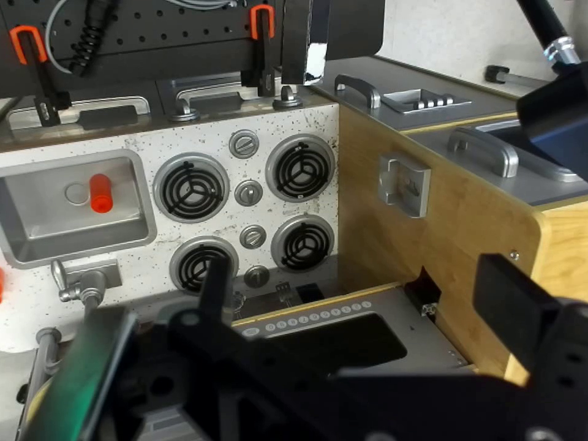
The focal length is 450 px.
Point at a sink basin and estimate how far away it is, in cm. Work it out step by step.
Location: (49, 227)
Endpoints: (56, 159), (76, 257)
Size in pixels = √((76 - 56)² + (257 - 159)²) = 100 px
Physical size ≈ 16.3 cm
Distance = focal length · physical size / size in pixels = 450 · 16.3 / 100 = 73.3 cm
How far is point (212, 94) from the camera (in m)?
0.827
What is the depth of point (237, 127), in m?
0.732
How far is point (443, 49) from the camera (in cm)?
127.0
